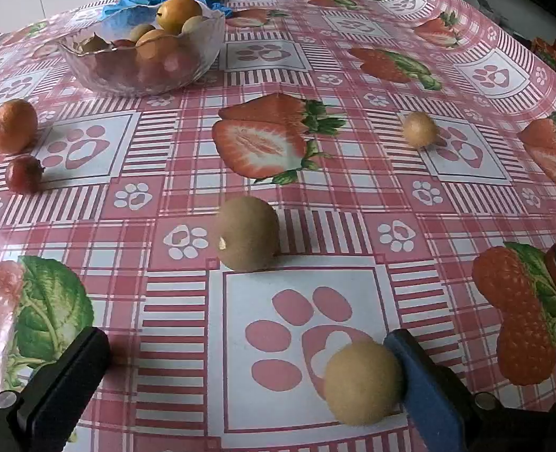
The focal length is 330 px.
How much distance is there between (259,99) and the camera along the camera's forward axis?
0.21m

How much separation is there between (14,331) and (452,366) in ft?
0.61

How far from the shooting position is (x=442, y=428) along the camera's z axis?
0.214 feet

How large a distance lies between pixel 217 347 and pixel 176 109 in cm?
15.9

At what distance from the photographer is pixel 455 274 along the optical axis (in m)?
0.14

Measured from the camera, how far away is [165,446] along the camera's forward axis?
8.7 centimetres

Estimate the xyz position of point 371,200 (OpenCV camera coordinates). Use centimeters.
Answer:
(4.8, -1.3, 16.4)

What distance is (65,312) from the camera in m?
0.11

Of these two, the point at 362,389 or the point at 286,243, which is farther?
the point at 286,243

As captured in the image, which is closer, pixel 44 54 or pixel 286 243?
pixel 286 243

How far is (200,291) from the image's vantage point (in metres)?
0.12

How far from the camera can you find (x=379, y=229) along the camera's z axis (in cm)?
15.2

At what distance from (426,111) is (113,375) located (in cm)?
26.6

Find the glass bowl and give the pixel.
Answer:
[141, 56]

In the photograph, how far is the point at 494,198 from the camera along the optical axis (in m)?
0.18

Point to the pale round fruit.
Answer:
(362, 384)

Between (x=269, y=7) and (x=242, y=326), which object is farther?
(x=269, y=7)

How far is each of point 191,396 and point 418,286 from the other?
0.340 ft

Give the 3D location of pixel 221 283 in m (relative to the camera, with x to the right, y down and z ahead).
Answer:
(-0.023, 0.023, 0.128)
